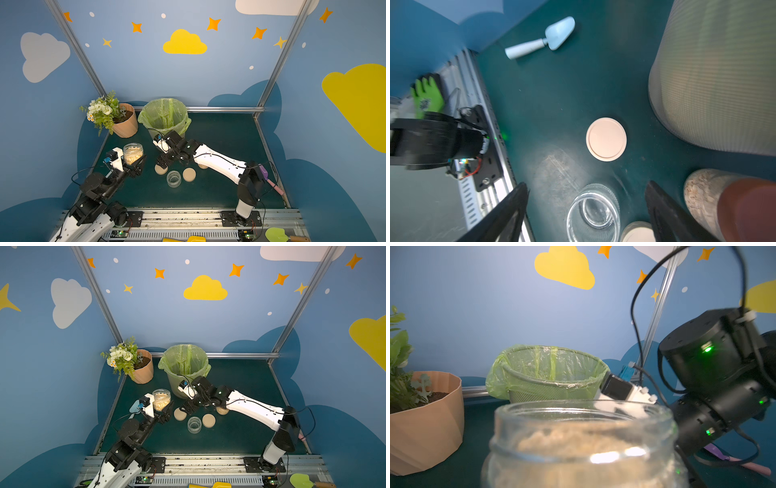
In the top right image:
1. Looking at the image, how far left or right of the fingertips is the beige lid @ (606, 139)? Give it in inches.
1.7 inches right.
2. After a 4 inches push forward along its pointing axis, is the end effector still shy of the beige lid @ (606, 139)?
Yes.
